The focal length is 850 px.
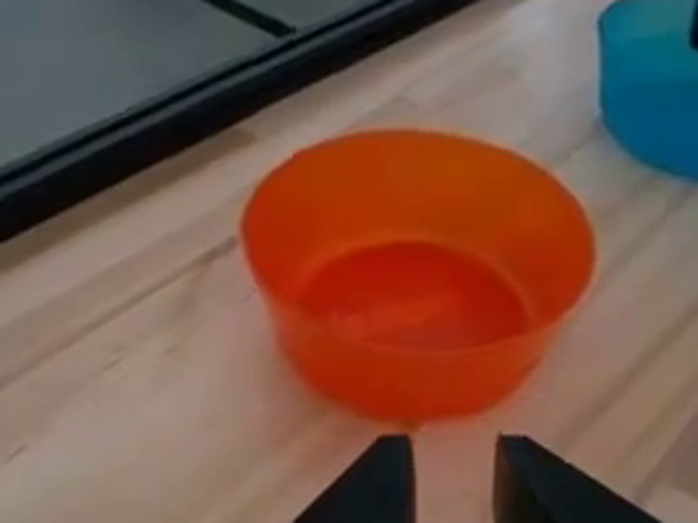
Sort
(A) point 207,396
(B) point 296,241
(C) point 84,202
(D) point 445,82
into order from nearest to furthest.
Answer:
(A) point 207,396 < (B) point 296,241 < (C) point 84,202 < (D) point 445,82

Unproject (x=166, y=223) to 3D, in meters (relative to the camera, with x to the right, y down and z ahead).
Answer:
(-0.076, -0.015, 0.359)

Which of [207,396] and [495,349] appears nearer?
[495,349]

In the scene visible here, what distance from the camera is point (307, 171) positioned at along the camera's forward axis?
320 mm

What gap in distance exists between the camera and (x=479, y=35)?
0.490 m

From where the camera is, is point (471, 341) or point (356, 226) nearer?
point (471, 341)

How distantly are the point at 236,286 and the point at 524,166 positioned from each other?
119 millimetres

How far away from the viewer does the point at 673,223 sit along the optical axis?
36.2 centimetres

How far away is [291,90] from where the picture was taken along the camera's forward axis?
0.437m

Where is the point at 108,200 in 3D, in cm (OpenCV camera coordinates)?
(-10.3, -2.6, 37.1)

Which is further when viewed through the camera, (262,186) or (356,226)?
(356,226)

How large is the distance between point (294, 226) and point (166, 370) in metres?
0.072

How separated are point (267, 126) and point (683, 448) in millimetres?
243

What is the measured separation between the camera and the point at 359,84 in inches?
17.64

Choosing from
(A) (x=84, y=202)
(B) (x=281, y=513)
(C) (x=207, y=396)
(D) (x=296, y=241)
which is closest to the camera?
(B) (x=281, y=513)

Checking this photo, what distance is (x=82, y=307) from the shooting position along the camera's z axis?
12.64 inches

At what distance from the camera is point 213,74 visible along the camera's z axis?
16.42 inches

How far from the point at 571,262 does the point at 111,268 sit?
176 millimetres

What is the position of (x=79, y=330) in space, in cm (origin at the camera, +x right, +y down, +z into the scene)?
(-9.8, 2.6, 31.1)

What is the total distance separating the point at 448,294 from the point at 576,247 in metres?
0.053

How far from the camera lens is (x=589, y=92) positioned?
44.4 centimetres

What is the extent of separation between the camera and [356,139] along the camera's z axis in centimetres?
32.6

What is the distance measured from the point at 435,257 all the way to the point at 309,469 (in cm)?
11.2
